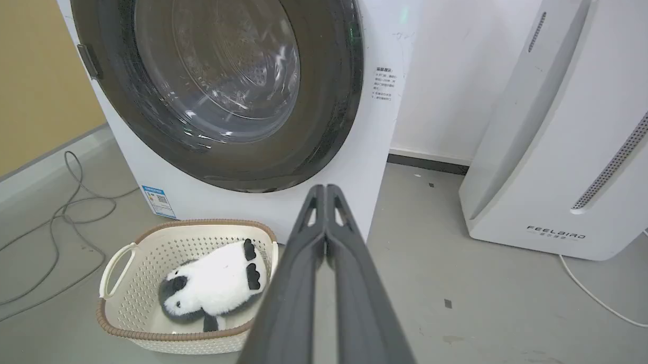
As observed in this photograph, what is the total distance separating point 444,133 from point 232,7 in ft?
2.567

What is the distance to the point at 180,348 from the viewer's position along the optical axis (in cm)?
43.2

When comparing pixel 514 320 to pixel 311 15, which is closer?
pixel 311 15

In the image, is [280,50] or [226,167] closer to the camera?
[280,50]

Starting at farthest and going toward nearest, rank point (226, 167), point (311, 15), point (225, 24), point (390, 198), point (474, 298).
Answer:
point (390, 198) > point (474, 298) > point (226, 167) > point (225, 24) > point (311, 15)

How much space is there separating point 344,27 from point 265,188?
31.3 centimetres

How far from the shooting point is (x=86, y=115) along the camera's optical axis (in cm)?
99.7

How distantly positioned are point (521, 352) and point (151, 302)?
78.8 cm

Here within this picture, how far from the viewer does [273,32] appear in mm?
399

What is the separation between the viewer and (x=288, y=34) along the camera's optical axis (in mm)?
389

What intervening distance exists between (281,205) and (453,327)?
46.7 cm

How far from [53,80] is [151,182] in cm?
66.7

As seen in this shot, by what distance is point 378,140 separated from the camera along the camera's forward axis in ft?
1.427

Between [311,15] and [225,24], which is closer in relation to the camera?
[311,15]

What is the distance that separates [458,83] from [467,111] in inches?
4.04

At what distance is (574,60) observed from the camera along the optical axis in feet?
1.401

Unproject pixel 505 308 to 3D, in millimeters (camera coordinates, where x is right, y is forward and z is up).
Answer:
(427, 605, -300)

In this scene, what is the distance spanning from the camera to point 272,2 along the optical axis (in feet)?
1.191

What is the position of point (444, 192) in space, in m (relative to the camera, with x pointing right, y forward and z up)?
(0.430, 0.929, -0.036)

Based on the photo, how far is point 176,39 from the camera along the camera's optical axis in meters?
0.452

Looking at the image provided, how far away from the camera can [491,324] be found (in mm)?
576

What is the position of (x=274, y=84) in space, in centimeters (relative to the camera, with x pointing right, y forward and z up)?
(-8.8, 46.2, 17.7)

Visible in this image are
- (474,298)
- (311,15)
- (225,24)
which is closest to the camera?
(311,15)
